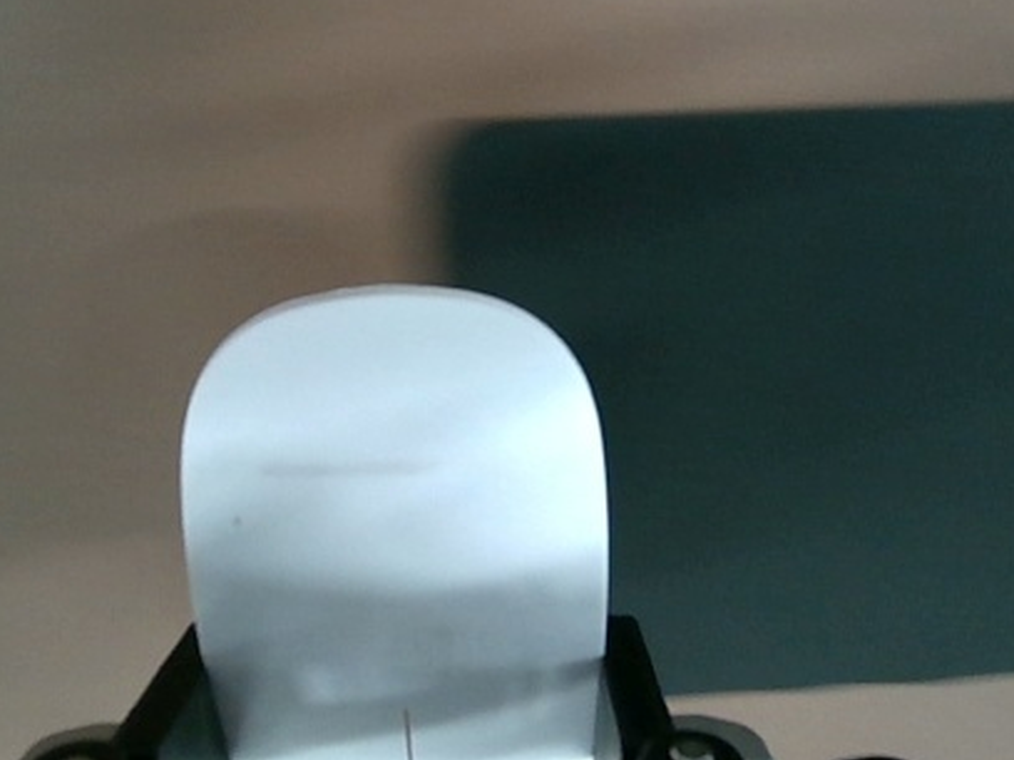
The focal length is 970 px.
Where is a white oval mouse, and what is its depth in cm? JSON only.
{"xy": [398, 542], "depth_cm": 13.5}
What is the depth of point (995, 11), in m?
0.172
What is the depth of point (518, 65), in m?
0.173
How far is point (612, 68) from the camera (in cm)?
17.4
